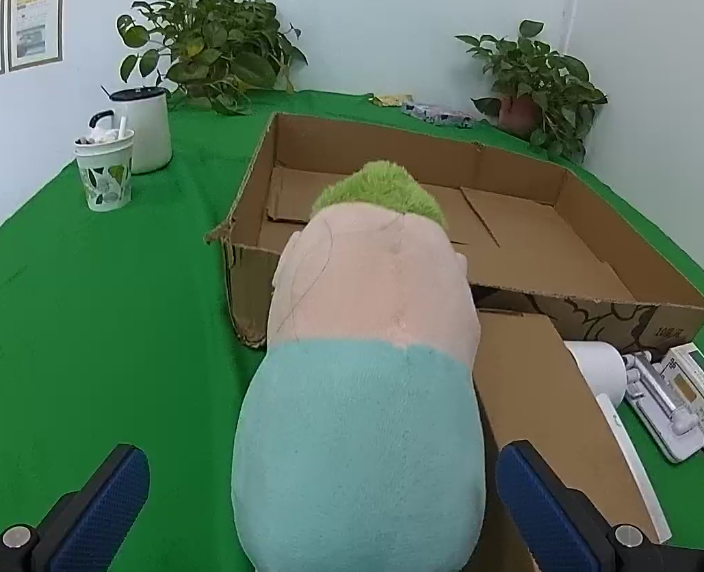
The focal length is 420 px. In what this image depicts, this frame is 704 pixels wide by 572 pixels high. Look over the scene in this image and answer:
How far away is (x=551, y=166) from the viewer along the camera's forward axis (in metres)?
0.618

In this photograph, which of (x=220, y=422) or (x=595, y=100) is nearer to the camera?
(x=220, y=422)

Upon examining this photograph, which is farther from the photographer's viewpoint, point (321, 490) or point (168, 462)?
point (168, 462)

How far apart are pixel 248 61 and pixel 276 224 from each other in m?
0.679

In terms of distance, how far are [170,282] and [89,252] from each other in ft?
0.372

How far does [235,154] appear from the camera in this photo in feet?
2.102

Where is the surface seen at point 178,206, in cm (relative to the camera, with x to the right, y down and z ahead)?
(-20.4, -9.7, 46.9)

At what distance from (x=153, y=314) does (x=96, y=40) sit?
4.068 feet

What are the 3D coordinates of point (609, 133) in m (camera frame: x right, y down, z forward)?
(0.738, -0.448, 0.987)

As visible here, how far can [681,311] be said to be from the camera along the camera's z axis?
33.8cm

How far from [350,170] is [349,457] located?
1.687 ft

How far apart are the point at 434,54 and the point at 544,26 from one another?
1.401 feet

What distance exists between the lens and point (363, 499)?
113 mm

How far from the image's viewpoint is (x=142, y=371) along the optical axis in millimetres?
267

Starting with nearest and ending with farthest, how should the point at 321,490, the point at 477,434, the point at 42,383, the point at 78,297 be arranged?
1. the point at 321,490
2. the point at 477,434
3. the point at 42,383
4. the point at 78,297

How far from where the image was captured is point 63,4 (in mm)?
886

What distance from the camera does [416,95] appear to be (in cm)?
127.7

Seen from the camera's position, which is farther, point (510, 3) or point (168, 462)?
point (510, 3)

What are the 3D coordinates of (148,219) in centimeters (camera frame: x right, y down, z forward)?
(-23.0, -7.9, 43.8)

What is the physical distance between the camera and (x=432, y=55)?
3.929 ft

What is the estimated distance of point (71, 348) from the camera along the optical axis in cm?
26.8

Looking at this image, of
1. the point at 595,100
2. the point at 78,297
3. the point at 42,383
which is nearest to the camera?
the point at 42,383

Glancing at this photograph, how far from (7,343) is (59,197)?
0.289 metres
